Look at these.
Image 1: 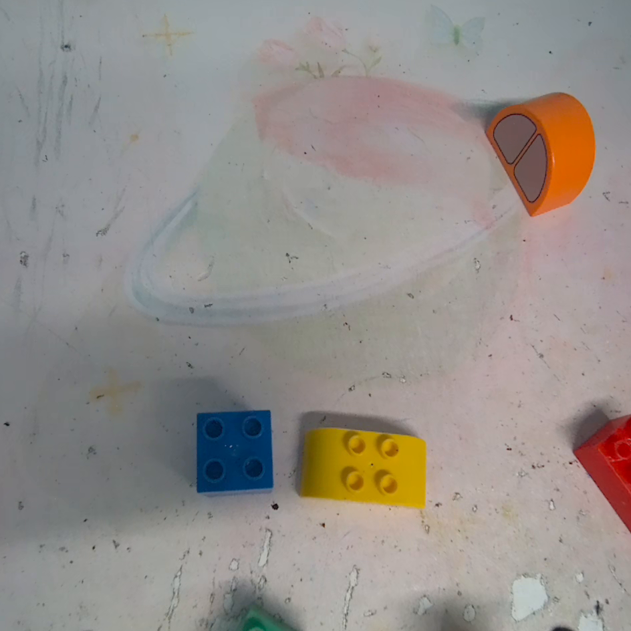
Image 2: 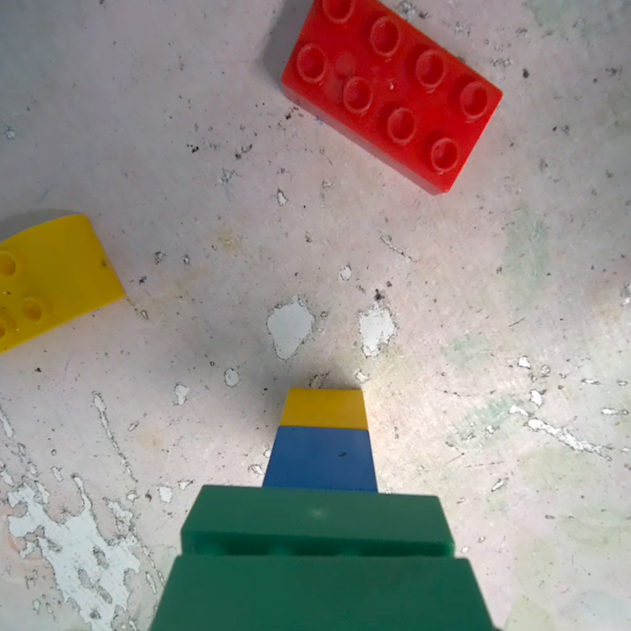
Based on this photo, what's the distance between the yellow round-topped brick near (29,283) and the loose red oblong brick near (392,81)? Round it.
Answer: 14 cm or so.
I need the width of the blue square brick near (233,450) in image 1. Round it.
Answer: Around 3 cm, I'd say.
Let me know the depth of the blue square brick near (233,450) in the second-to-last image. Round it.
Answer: Roughly 19 cm from the viewpoint.
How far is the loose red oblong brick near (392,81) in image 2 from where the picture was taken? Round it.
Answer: Estimated at 14 cm.
